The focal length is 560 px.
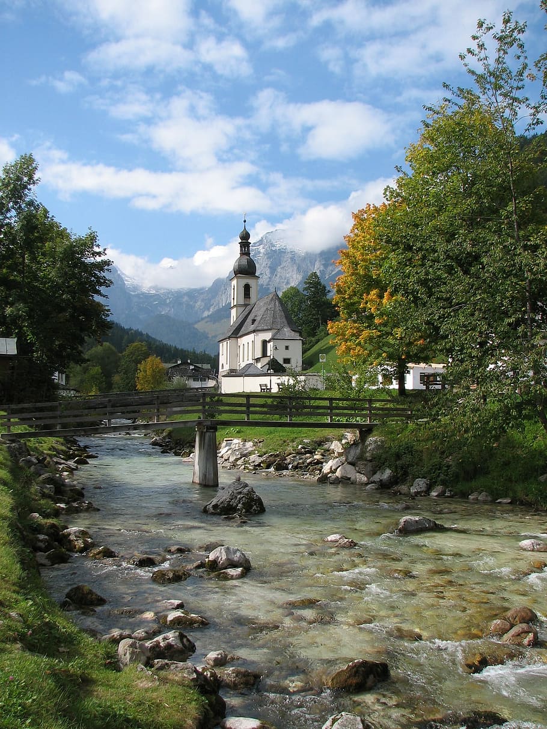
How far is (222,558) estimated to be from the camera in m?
11.6

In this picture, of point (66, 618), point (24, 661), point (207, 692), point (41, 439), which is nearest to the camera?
point (24, 661)

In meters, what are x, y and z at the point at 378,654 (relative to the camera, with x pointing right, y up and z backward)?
(1.43, -3.93, -7.66)

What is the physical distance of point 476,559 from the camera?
12.3 meters

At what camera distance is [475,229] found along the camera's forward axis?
18.0 meters

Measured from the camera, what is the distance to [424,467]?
2267 centimetres

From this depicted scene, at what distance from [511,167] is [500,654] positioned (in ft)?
47.1

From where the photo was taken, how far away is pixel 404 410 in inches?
1067

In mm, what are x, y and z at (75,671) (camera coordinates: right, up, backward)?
(-1928, -2990, -5488)

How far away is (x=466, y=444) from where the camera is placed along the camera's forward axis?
2164 centimetres

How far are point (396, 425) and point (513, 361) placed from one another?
1107 centimetres

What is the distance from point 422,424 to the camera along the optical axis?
21.7m

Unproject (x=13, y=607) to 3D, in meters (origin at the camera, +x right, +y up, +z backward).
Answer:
(-2.93, -2.75, -6.36)

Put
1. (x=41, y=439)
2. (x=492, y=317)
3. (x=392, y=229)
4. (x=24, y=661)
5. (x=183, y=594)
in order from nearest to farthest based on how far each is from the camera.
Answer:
(x=24, y=661)
(x=183, y=594)
(x=492, y=317)
(x=392, y=229)
(x=41, y=439)

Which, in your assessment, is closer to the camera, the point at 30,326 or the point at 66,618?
the point at 66,618

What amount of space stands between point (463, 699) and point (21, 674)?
4.84m

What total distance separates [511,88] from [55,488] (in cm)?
1959

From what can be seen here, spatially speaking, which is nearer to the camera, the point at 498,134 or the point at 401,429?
the point at 498,134

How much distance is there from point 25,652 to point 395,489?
18.7m

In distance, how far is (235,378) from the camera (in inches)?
2872

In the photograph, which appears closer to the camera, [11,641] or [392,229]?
[11,641]

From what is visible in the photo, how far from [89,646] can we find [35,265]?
35.0 metres

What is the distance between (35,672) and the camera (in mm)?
4852
